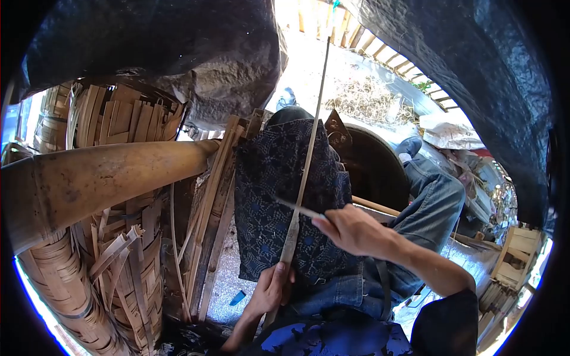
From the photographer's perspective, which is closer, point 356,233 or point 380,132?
point 356,233

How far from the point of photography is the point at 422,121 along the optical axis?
0.811 meters

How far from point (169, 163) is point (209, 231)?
277 mm

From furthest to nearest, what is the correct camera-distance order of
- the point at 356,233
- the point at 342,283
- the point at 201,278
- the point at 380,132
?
the point at 380,132, the point at 201,278, the point at 342,283, the point at 356,233

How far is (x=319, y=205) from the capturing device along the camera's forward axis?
1.076ft

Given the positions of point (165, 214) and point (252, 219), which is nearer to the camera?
point (252, 219)

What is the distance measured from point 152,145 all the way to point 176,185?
0.289 meters

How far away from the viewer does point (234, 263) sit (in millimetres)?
486

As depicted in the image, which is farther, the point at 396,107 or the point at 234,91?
the point at 396,107

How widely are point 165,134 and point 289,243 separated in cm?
33.3

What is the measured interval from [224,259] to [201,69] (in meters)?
0.626

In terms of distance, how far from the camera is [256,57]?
0.403 meters

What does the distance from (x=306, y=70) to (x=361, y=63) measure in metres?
0.337

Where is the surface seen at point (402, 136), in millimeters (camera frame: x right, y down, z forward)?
(713, -202, 894)

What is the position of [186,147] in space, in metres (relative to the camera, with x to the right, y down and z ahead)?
(-0.179, -0.043, 0.311)

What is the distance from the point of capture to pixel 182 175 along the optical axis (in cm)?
30.6

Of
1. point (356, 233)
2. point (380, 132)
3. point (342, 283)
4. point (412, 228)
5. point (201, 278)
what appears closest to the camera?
point (356, 233)

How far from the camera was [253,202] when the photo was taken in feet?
1.093

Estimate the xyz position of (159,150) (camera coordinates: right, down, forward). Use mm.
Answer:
(-193, -31, 239)

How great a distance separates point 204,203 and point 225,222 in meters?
0.076

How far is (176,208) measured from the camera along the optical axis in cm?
50.1

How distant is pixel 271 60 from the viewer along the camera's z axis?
0.397 meters

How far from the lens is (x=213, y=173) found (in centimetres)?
42.6
